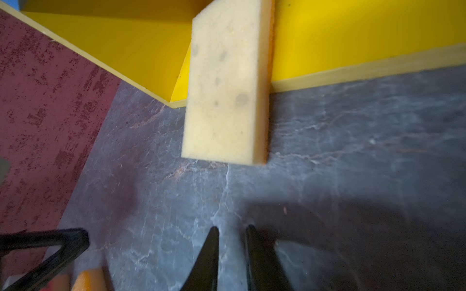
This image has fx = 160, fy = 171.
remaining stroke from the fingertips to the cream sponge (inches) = 2.1
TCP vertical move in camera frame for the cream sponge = up
